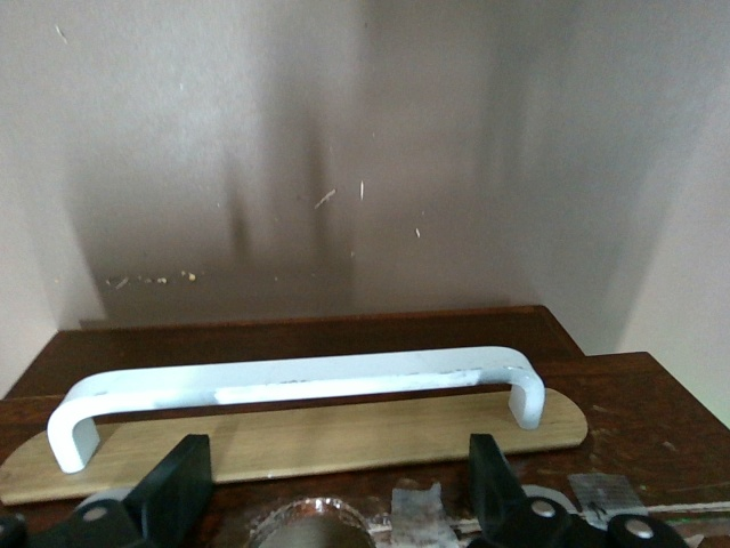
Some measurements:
In this photo, of point (443,460) and point (431,64), the one closer to the camera is point (443,460).
The distance from the camera to point (325,167) comes out to 261 mm.
The depth of point (591,75) is 251 mm.
The photo places point (111,182) at a depth of 250 mm.
As for point (387,38) and point (557,177), the farther away is point (557,177).
The vector from point (387,38) to point (431,64) has a length of 28 mm.
The direct distance between point (111,182) and point (443,460) works out to 230 mm.
